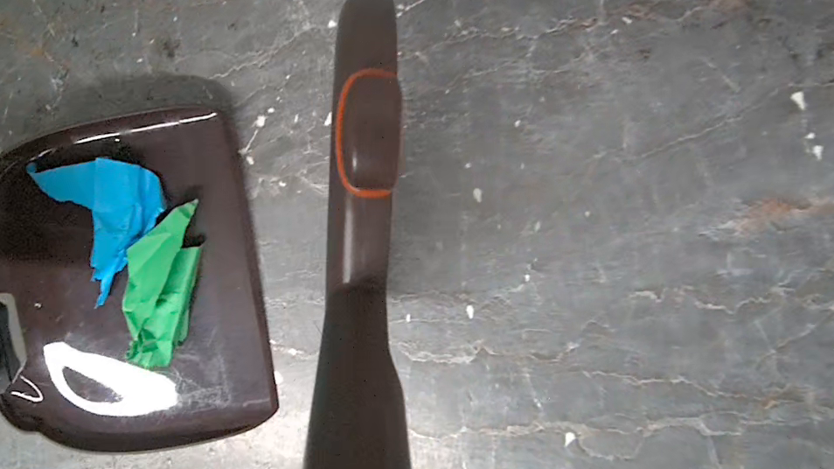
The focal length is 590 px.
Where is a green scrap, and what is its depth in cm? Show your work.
Pixel: (160, 263)
Endpoints: (153, 367), (167, 215)
Size in the image = √((167 - 153)² + (367 - 215)²) = 153 px
Actual size ≈ 8.1 cm
Depth = focal length × actual size / size in the image = 590 × 8.1 / 153 = 31.2 cm
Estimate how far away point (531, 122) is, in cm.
29.1
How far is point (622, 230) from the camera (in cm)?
28.9
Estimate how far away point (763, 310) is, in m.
0.28
